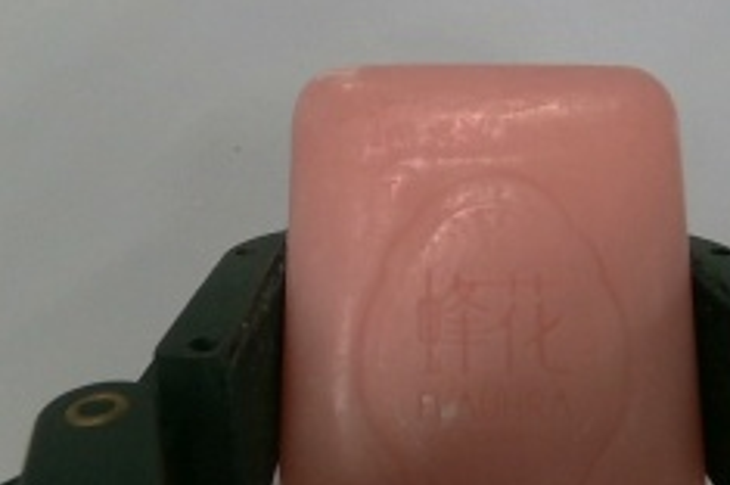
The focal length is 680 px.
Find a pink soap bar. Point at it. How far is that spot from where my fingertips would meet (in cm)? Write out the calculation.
Where the fingertips would meet: pixel (461, 287), depth ≈ 11.4 cm
Pink soap bar: pixel (492, 477), depth ≈ 7.8 cm
Forward = object depth - fingertip depth = 7.8 - 11.4 = -3.6 cm
Right of the fingertips ≈ 0.1 cm
Down from the fingertips ≈ 2.0 cm
Straight-line distance = sqrt(forward^2 + right^2 + down^2) = sqrt((-3.6)^2 + 0.1^2 + 2.0^2) = 4.1 cm
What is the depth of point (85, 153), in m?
0.14
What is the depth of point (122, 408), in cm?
6.6
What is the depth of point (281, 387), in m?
0.09
